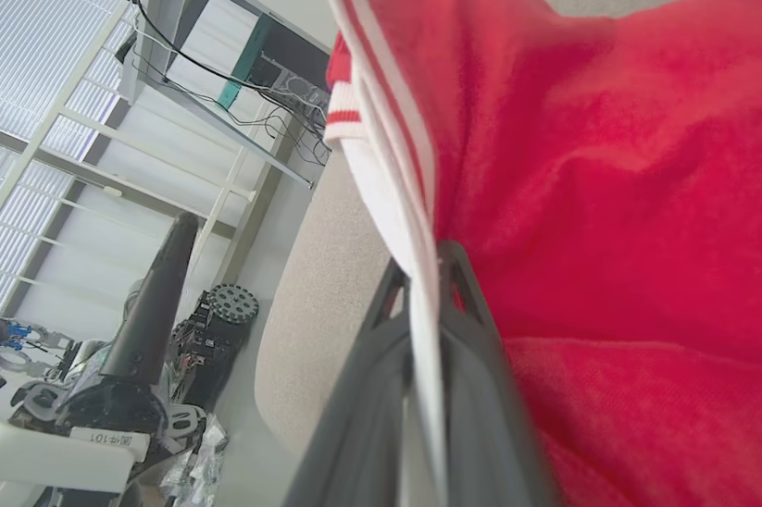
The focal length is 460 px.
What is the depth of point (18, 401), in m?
0.194
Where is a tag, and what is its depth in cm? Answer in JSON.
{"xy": [132, 440], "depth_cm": 19.5}
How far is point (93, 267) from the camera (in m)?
1.870
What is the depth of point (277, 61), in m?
1.442
